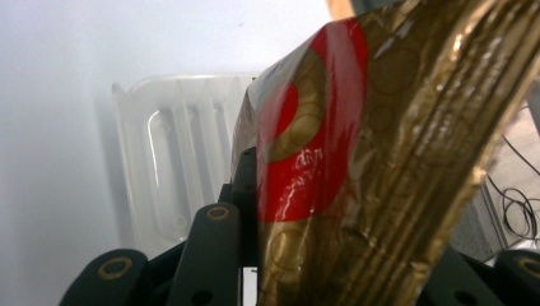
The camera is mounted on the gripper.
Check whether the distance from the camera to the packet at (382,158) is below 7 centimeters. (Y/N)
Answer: Y
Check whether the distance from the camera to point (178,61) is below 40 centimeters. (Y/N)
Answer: Y
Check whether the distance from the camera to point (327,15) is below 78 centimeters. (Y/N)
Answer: Y
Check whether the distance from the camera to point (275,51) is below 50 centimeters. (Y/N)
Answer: Y
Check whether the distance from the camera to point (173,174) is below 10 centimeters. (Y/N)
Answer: N
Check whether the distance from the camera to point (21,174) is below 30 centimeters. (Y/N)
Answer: Y
